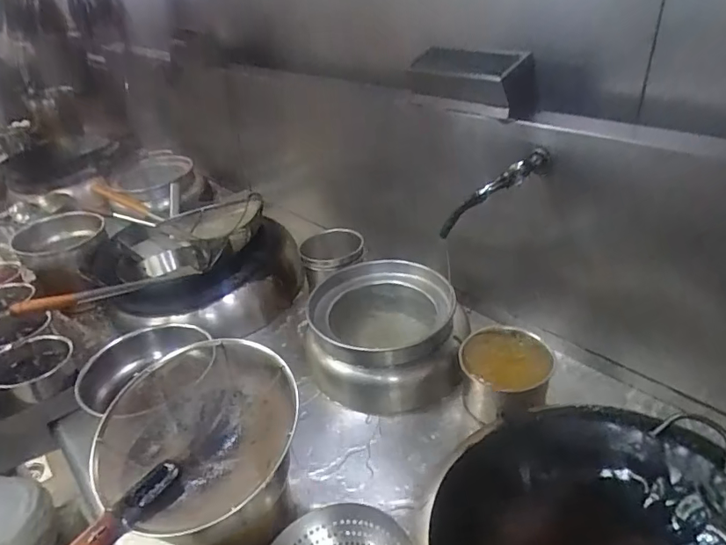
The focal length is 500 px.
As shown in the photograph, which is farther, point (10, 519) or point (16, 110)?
point (16, 110)

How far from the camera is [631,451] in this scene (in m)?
0.73

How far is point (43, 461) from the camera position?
68.02 inches

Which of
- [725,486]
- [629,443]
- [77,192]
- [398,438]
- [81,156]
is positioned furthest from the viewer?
[81,156]

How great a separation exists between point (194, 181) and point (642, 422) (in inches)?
66.91

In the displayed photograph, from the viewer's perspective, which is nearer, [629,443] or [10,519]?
[629,443]

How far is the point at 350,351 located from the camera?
0.99 metres

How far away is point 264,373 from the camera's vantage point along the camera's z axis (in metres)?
0.77

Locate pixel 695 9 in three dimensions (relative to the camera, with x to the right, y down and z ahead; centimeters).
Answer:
(61.2, -48.5, 91.6)

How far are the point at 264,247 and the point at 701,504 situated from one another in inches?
41.33

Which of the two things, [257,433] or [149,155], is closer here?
[257,433]

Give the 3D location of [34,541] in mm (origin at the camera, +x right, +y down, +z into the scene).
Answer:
(-716, 586, 1084)

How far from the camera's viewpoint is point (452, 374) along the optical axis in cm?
101.6

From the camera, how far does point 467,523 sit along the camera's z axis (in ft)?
2.13

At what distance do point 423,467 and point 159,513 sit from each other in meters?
0.45

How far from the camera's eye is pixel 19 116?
217.1 cm

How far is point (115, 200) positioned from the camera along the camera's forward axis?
1.48m

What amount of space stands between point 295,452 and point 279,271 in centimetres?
53.6

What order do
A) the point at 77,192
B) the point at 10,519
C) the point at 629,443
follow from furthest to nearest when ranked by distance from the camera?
the point at 77,192, the point at 10,519, the point at 629,443

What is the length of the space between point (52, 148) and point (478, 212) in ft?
6.11

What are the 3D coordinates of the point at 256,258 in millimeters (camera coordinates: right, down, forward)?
(-288, -37, 1343)

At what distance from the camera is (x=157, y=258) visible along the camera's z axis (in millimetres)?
1232

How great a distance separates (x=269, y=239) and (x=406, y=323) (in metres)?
0.45
